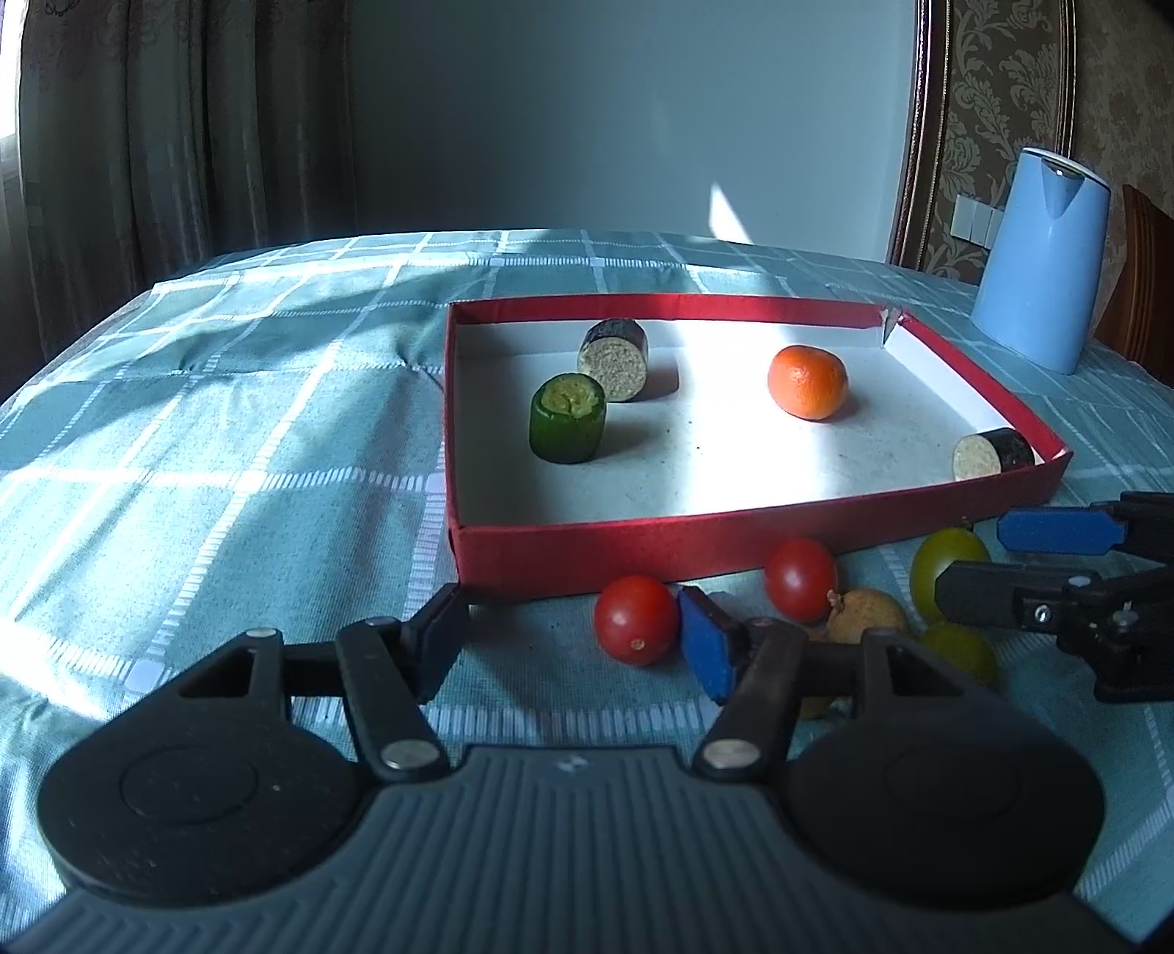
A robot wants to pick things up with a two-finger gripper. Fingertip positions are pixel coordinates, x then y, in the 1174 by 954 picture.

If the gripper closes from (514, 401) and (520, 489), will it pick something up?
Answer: No

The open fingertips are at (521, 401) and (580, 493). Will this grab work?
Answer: Yes

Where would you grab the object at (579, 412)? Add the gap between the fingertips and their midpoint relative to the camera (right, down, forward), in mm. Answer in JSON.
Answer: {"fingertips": [[494, 436], [639, 439]], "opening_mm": 61, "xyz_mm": [-2, -11, 232]}

